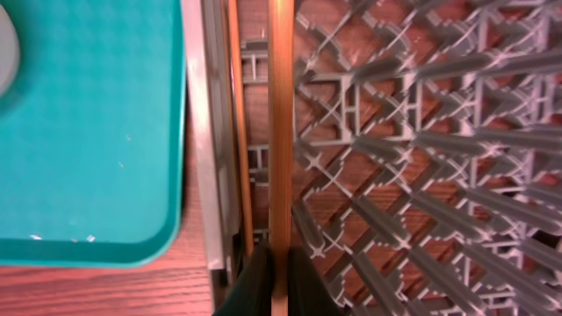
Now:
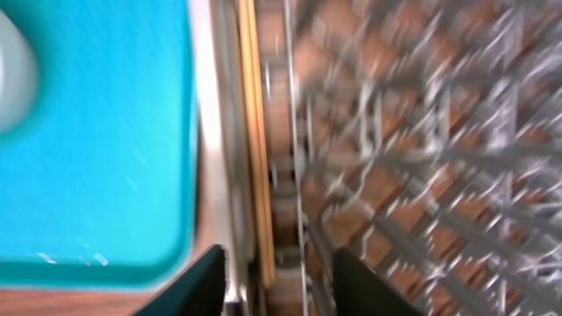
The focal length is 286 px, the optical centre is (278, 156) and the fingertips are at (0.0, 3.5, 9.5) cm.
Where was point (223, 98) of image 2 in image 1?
[211, 83]
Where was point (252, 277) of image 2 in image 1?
[237, 249]
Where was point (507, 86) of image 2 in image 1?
[474, 81]
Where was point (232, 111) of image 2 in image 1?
[219, 93]
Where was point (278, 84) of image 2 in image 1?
[263, 73]
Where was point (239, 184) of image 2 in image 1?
[225, 163]
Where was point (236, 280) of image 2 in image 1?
[222, 251]
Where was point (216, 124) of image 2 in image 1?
[204, 104]
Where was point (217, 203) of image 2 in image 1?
[204, 177]
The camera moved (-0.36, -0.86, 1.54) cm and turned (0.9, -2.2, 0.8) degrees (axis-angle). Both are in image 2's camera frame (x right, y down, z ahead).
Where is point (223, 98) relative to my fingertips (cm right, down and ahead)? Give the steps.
Match in image 1: (211, 83)
Lens distortion: small
Corrected for the turn = (211, 83) rotated by (-0.9, 2.2, -0.8) degrees = (222, 89)
Shift in y = 89 - 98 = -9 px, too small to triangulate
Depth by eye ≈ 13.6 cm
Right of the camera = (x - centre x) × depth / focal length = (223 - 278) × 13.6 / 286 = -2.6 cm
Down from the camera = (y - centre y) × depth / focal length = (98 - 156) × 13.6 / 286 = -2.8 cm
Offset = (right, down, depth) - fingertips = (-2.6, -2.8, 13.6) - (0.0, 3.5, 9.5) = (-2.6, -6.3, 4.1) cm
Between the fingers? no
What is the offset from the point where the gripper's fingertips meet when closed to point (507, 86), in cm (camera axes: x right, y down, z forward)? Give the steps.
Match in image 1: (474, 81)
Lens distortion: small, but there's too little parallax to triangulate reliably
Depth by eye ≈ 21.6 cm
Right of the camera ≈ 17.6 cm
Down from the camera ≈ -5.4 cm
Offset = (right, down, depth) - fingertips = (17.6, -5.4, 21.6) - (0.0, 3.5, 9.5) = (17.6, -8.9, 12.1) cm
Between the fingers? no
